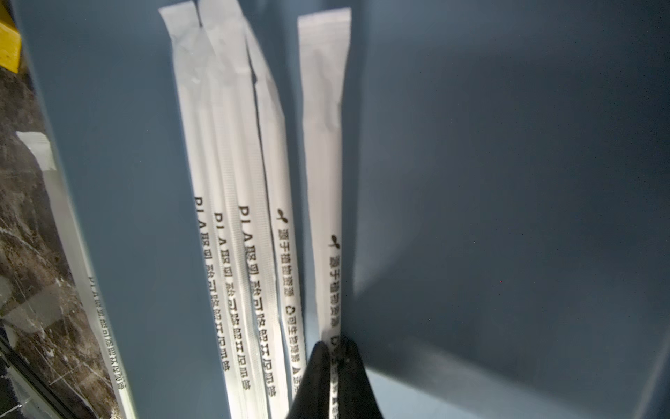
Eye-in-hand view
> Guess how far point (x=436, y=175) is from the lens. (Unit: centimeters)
around 7.0 centimeters
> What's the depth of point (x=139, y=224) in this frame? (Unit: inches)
around 3.7 inches
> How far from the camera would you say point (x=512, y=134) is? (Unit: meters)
around 0.061 meters
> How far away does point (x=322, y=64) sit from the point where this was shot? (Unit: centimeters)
around 6.9 centimeters
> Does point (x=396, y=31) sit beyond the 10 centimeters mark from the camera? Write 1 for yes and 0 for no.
0
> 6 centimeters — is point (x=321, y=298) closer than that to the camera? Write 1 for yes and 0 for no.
0
